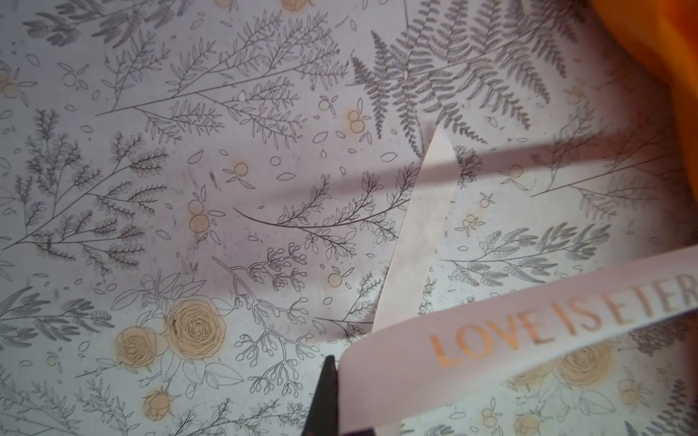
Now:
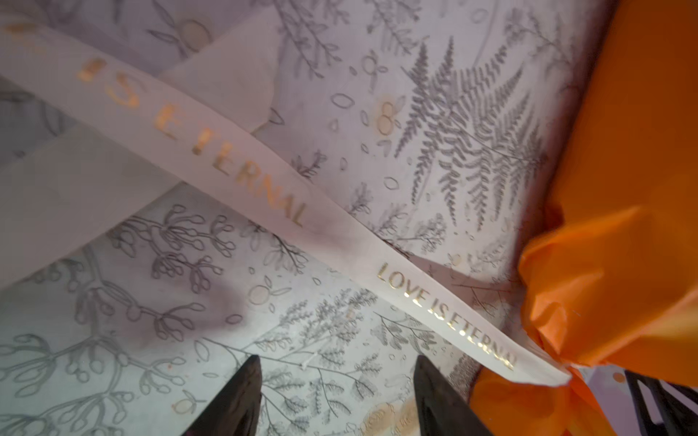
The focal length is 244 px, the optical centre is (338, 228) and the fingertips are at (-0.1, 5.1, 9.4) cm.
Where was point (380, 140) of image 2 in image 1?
[360, 137]
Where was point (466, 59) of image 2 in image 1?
[397, 28]
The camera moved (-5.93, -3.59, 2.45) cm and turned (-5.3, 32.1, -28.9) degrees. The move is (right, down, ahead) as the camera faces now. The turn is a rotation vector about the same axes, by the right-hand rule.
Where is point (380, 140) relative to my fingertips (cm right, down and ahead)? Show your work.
Same point in image 1: (360, 137)
Lens distortion: small
Corrected for the turn = (360, 137) rotated by (5.3, -32.1, 28.9) degrees = (274, 93)
Disparity in x = 274 - 380 = -106 px
Pixels from centre = 274 - 338 = -64 px
Depth = (focal length * move right - pixels from centre * move ahead) / disparity = (244 * (-5.93) - (-64) * 2.45) / (-106) = (-1446.92 - (-156.8)) / (-106) = -1290.12 / (-106) = 12.2 cm
Right of the camera: about 2.1 cm
Down from the camera: about -4.2 cm
From the fingertips = (right, down, depth) - fingertips = (2.1, -4.2, 12.2) - (-0.1, 5.1, 9.4) = (2.2, -9.3, 2.8) cm
Between the fingers? no
